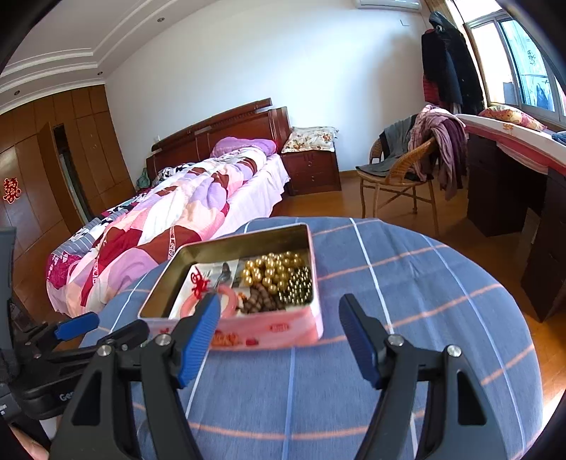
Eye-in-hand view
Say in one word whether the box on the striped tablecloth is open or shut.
Open
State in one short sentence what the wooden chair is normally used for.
It is used for sitting on.
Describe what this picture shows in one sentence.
Black and blue grippers reach over a striped blue tablecloth toward a pink box of small decorative items, in a bedroom with a bed, a wooden chair and a window.
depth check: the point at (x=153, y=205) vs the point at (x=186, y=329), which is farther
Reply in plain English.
That's the point at (x=153, y=205).
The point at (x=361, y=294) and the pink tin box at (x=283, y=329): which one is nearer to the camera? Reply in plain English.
The pink tin box at (x=283, y=329) sits closer.
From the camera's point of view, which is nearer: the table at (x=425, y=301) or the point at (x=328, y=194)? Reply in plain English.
The table at (x=425, y=301) sits closer.
